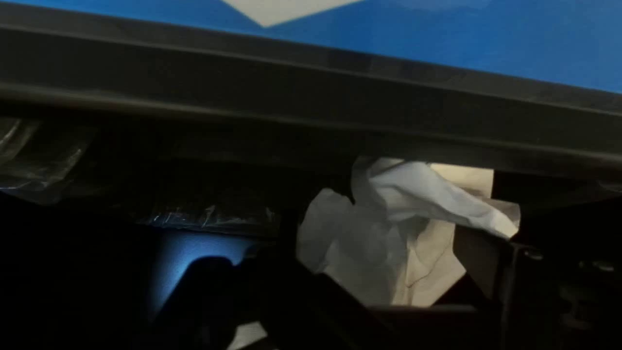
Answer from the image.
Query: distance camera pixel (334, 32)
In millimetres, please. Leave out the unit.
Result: 103
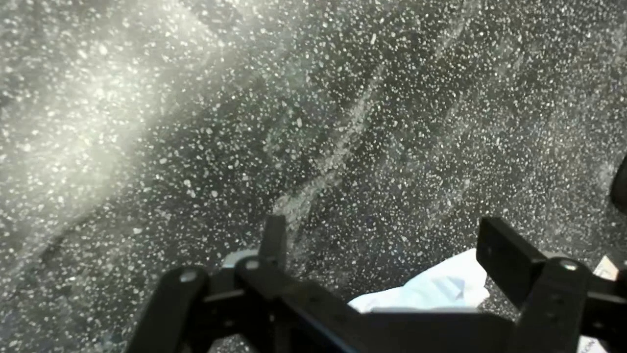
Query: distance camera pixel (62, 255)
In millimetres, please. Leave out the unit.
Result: 201
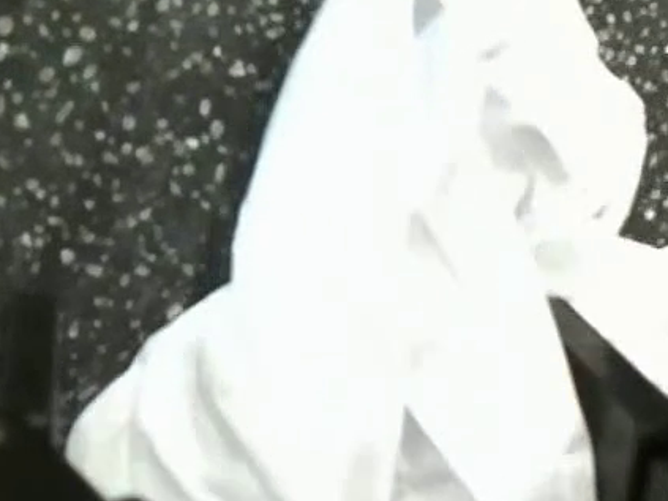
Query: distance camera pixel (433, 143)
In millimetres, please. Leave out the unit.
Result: 163
